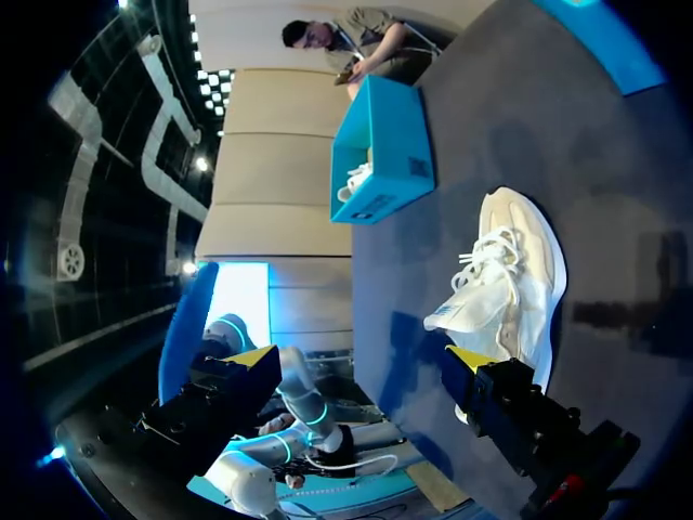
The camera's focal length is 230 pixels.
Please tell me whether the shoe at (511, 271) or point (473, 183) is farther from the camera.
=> My answer is point (473, 183).
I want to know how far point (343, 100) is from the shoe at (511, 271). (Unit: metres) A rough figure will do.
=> 2.8 m
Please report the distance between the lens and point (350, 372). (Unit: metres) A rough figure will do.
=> The depth is 2.2 m.
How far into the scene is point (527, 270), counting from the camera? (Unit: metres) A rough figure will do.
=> It's about 0.2 m away.
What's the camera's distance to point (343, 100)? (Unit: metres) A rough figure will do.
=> It's 2.1 m away.
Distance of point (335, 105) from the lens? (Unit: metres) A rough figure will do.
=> That's 2.1 m.
